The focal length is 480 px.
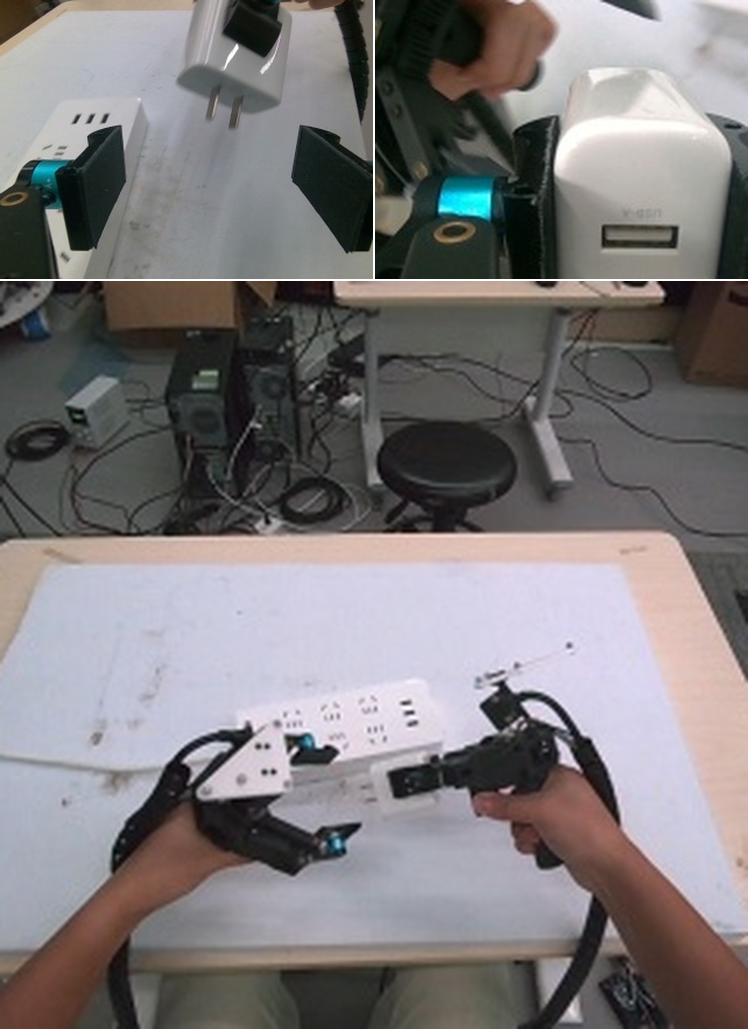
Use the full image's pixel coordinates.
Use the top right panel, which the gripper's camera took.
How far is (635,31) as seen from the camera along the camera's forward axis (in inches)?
13.01

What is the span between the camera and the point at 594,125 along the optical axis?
8.6 centimetres

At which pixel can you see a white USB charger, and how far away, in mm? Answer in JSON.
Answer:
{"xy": [633, 214], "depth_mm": 88}

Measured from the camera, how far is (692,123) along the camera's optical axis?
0.085 m

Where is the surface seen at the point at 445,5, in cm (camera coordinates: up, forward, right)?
(5.1, 19.0, -4.4)

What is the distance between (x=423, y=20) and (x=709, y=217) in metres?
0.141

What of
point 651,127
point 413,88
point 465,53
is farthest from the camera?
point 465,53

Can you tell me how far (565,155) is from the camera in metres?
0.087

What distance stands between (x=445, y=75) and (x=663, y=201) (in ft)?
0.547

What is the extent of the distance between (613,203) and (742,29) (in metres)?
0.189

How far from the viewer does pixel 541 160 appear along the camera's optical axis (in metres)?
0.096

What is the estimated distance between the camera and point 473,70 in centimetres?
23.3

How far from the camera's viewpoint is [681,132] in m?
0.084

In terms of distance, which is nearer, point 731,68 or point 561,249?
point 561,249

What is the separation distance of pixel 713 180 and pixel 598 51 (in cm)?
27.9

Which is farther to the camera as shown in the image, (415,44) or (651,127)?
(415,44)

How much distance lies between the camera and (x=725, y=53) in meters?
0.256

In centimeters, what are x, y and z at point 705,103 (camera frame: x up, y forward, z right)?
(1.9, 25.1, 7.7)
